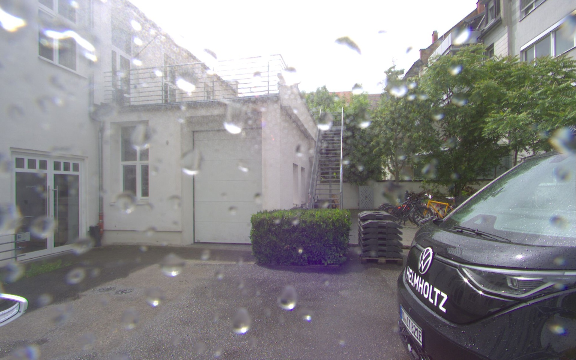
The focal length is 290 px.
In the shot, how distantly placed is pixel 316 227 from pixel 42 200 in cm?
930

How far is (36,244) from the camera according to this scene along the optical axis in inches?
291

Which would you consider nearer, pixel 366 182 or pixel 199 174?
pixel 199 174

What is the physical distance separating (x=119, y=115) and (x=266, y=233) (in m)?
6.36

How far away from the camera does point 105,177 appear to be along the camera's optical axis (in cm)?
904

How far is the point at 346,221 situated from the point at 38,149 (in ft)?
25.3

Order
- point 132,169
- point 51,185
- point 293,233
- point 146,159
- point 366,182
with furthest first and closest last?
point 366,182 → point 146,159 → point 132,169 → point 51,185 → point 293,233

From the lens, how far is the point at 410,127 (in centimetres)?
1340

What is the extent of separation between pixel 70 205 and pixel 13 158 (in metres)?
2.56

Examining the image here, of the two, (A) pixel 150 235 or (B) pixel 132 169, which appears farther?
(B) pixel 132 169

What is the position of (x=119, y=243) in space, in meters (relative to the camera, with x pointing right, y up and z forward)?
(-5.13, -1.70, 8.96)

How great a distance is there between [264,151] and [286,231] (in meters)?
2.86

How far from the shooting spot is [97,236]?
869 cm

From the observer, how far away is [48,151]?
24.9 feet

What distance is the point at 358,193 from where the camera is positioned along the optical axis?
18.6 metres

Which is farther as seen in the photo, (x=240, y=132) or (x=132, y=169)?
(x=132, y=169)

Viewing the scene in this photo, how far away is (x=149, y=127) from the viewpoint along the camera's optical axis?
9.50 metres

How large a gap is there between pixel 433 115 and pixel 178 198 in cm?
1183

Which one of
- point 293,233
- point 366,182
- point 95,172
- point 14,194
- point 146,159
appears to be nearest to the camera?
point 293,233

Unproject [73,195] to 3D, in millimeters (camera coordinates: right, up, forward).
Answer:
(-6744, -305, 9223)

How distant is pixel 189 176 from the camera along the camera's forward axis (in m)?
8.98

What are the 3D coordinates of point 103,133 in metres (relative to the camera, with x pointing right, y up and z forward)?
(-5.67, 1.54, 9.00)

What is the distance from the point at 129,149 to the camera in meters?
9.83
